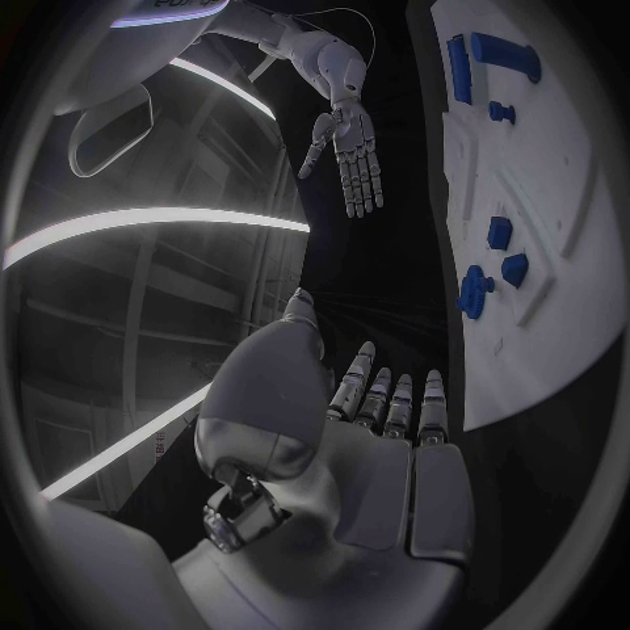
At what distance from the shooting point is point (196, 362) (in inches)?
81.26

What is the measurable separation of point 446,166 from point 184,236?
242.0 centimetres

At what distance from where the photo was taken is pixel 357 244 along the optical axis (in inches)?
58.22

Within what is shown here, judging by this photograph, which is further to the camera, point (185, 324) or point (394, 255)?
point (185, 324)

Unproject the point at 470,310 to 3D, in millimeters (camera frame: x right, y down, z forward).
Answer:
(207, -6, 189)

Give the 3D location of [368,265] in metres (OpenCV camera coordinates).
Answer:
(0.423, -0.338, 1.437)

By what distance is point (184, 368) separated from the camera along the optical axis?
1934 mm

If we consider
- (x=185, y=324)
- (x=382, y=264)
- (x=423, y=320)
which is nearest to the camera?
(x=423, y=320)

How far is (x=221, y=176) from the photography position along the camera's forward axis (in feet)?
6.679

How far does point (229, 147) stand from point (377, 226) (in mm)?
2411

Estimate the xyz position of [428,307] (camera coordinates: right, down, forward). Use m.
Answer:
(0.698, -0.042, 0.995)

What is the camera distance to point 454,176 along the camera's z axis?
21.0cm

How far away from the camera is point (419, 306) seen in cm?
103.8

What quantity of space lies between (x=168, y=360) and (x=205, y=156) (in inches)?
87.72

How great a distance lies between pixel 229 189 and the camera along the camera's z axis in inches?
84.07

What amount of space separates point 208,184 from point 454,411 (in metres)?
2.883

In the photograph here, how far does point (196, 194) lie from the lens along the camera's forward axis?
5.959ft

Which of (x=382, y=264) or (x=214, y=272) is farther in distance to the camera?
(x=214, y=272)

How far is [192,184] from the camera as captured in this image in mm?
1744

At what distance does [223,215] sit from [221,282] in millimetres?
947

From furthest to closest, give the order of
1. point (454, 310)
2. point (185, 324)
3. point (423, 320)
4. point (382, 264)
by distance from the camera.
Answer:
point (185, 324) > point (382, 264) > point (423, 320) > point (454, 310)

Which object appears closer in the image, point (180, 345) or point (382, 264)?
point (382, 264)

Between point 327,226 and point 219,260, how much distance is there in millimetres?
1491
